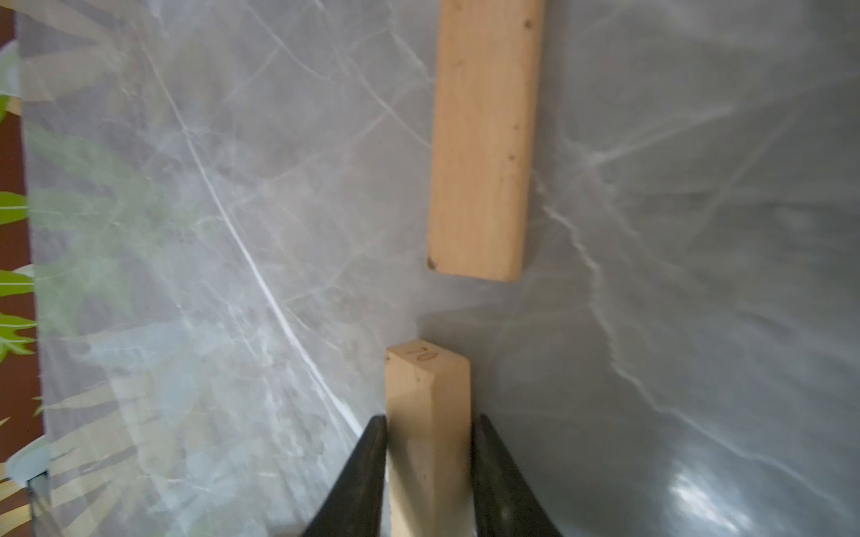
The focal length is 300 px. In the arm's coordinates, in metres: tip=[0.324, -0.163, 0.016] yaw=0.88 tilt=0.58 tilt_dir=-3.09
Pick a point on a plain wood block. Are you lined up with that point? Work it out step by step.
Plain wood block: pixel (425, 385)
Spot straight below the gripper: (428, 435)
Gap right in the picture ≈ 0.004 m
Gap up in the picture ≈ 0.020 m
Picture right, in the arm's axes = (cos(yaw), sin(yaw)) = (cos(0.88), sin(0.88)) = (0.637, 0.771)
Picture up, in the arm's axes = (-sin(yaw), cos(yaw)) = (-0.771, 0.637)
Move = gap right × picture right + gap up × picture up = 0.004 × (0.637, 0.771) + 0.020 × (-0.771, 0.637) = (-0.013, 0.016) m
Target = tip + move = (0.324, -0.163) + (-0.013, 0.016) = (0.311, -0.147) m
Distance to move = √((-0.013)² + 0.016²) = 0.021 m
Lined up (within 0.02 m)? 0.021 ≥ 0.02, so no
